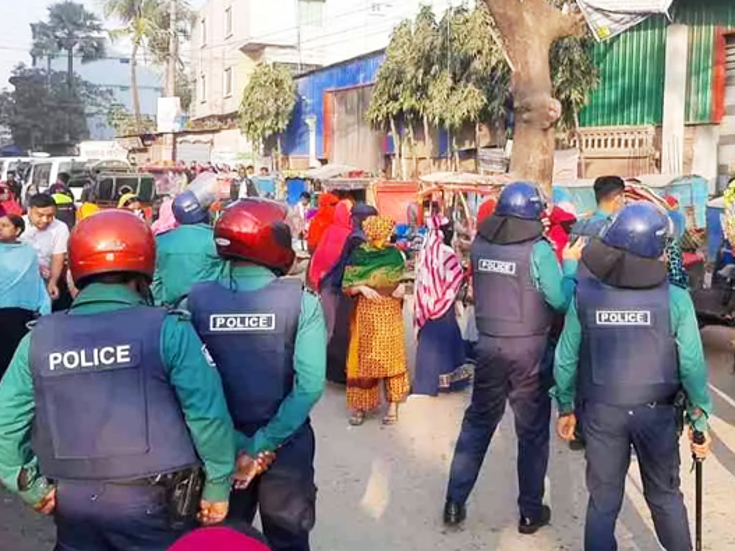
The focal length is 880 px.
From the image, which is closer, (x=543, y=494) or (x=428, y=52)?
(x=543, y=494)

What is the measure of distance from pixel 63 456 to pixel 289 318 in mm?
975

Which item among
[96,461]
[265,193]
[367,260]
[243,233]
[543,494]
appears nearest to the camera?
[96,461]

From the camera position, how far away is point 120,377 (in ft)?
8.78

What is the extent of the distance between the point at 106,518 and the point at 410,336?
7.82 metres

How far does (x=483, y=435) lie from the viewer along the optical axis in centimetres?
487

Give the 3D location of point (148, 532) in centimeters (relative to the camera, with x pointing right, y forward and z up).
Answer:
(-68, 274, -79)

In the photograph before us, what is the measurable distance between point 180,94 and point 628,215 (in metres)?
55.3

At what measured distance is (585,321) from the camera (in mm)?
3851

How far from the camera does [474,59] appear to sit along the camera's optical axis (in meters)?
18.7

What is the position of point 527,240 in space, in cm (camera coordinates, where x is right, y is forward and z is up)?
(86, 471, 19)

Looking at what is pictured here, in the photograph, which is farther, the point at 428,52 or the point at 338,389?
the point at 428,52

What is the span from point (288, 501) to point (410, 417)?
3.85 metres

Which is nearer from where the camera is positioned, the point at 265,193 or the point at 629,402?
the point at 629,402

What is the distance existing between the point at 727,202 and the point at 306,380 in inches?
234

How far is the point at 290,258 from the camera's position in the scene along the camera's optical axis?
3.52m

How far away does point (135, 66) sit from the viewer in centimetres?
4905

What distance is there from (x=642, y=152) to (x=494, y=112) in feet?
12.7

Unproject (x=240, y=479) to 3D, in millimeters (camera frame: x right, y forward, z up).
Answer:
(-466, 3251, -748)

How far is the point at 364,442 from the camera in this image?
6635 millimetres

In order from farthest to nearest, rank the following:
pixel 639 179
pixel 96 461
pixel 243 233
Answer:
pixel 639 179
pixel 243 233
pixel 96 461

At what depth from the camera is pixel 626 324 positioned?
3719mm

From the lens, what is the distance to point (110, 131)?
6751 cm
